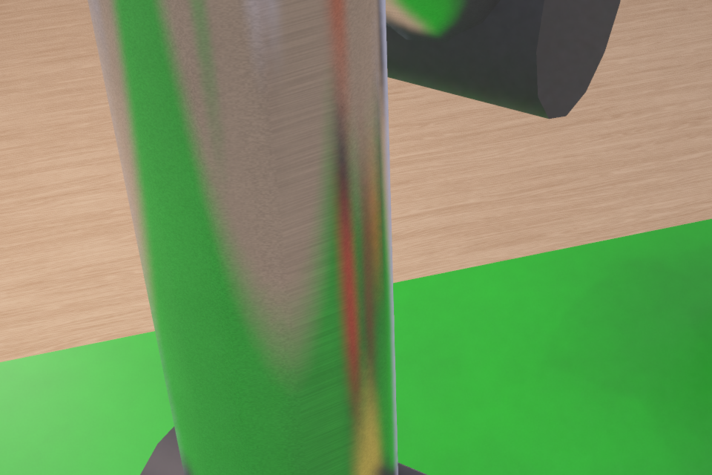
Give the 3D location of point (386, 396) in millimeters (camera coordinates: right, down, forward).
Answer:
(10, 54, 385)

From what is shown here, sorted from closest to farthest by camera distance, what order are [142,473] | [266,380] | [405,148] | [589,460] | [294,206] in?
[294,206] < [266,380] < [142,473] < [589,460] < [405,148]

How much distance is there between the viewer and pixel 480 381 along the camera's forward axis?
68.7 centimetres

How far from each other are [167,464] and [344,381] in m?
0.121

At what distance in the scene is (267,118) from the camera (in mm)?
289

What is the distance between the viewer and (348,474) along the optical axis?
1.262ft

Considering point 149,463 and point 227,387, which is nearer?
point 227,387

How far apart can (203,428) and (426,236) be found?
150.1 centimetres

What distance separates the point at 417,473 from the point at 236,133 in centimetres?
20.4

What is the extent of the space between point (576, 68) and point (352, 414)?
0.205 meters

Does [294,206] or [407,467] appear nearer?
[294,206]

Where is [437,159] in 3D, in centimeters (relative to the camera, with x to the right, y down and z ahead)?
(14.5, -13.9, 204.0)

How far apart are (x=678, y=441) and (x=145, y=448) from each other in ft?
0.994

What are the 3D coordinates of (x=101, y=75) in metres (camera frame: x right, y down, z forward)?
(-0.520, -0.331, 2.327)

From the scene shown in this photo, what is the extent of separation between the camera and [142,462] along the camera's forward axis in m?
0.644

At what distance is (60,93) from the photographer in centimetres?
227.3

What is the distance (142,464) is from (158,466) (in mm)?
204

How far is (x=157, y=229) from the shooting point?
0.323 meters

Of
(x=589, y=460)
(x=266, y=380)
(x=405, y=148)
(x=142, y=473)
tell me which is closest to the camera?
(x=266, y=380)

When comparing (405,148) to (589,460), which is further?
(405,148)

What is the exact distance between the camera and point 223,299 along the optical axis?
12.87 inches

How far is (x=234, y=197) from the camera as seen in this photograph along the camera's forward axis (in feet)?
0.998

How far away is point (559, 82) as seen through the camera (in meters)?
0.478
